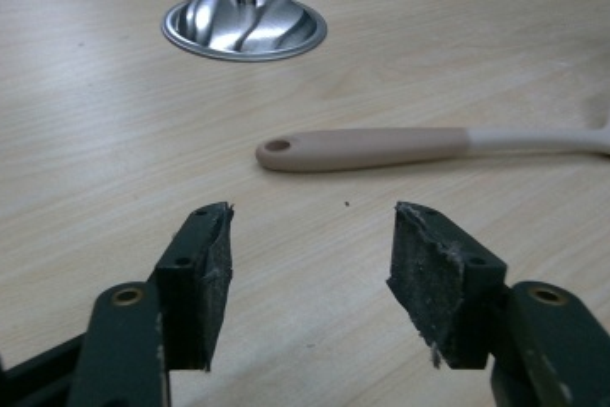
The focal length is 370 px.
In the real world, the longest dimension of the tan handle at (329, 150) is about 125 millimetres.
The true width of the tan handle at (329, 150) is 21 millimetres.
